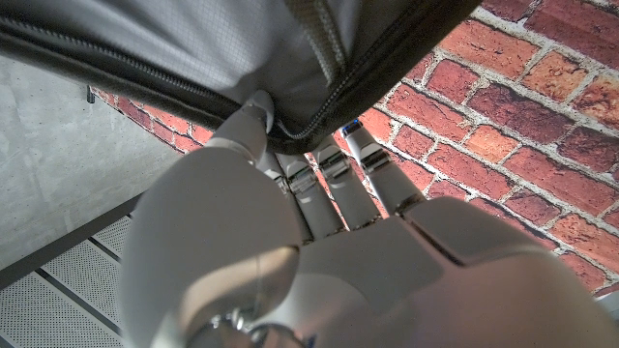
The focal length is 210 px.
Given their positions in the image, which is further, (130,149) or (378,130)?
(130,149)

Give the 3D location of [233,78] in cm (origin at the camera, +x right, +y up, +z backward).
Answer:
(-3.8, 4.9, -11.5)

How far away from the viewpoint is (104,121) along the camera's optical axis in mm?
972

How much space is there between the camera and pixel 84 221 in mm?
1184

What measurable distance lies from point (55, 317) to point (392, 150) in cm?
150.2

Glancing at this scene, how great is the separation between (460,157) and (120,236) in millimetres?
1642

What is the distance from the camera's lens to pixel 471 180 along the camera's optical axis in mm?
514

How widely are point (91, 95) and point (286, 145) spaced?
1141mm

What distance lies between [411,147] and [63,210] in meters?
1.543

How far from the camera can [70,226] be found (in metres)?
1.125

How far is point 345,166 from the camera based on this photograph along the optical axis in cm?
12.2

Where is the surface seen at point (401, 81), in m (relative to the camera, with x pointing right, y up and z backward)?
(0.217, 0.201, -0.482)

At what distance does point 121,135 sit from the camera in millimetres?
1080

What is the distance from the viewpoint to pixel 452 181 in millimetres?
530

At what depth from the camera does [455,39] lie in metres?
0.425

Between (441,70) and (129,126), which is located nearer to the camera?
(441,70)

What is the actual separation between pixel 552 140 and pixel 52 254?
74.77 inches

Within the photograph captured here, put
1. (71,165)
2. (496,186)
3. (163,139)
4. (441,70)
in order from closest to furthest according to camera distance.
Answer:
(441,70)
(496,186)
(163,139)
(71,165)

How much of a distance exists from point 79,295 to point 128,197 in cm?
52.3

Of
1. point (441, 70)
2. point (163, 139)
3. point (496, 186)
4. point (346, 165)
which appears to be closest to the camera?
point (346, 165)

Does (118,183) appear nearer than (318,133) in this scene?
No

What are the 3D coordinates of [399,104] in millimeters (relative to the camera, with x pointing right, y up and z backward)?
(222, 159, -501)

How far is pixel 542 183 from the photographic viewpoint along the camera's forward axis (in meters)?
0.465
